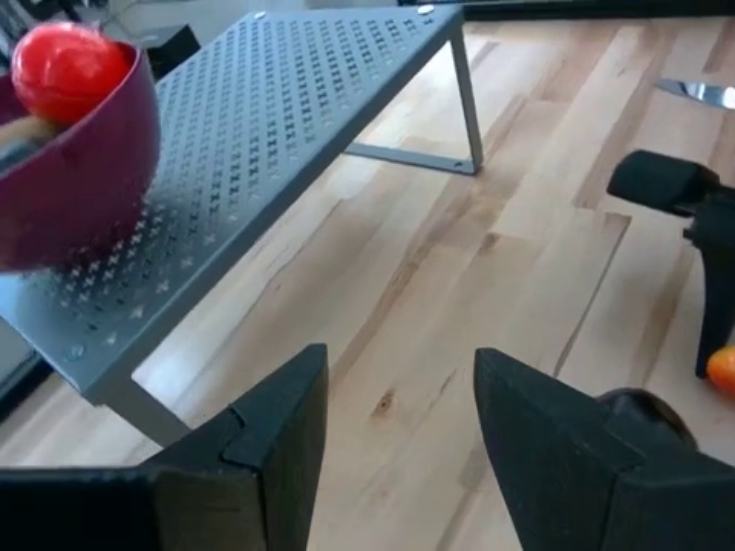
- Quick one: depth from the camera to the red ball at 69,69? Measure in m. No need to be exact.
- approx. 0.23 metres
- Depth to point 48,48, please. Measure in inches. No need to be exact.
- approx. 9 inches
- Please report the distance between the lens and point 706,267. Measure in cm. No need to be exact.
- approx. 24 centimetres
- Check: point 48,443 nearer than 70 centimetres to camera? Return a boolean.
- true
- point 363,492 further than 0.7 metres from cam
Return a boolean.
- false
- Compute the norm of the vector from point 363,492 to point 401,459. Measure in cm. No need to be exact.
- approx. 3 centimetres
